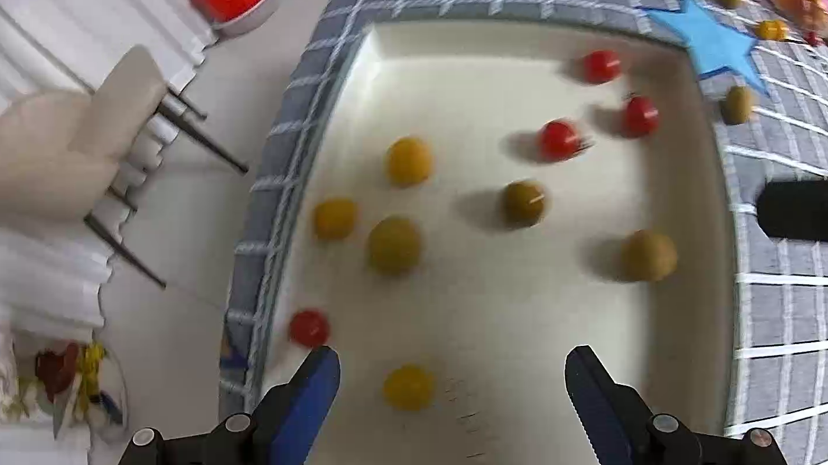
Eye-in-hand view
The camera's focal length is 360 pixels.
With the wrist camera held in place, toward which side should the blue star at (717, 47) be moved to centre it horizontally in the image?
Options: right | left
left
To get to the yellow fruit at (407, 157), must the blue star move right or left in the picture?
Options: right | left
left
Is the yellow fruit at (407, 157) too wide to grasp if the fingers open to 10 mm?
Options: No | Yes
Yes
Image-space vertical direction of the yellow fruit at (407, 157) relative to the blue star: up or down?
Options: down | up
down
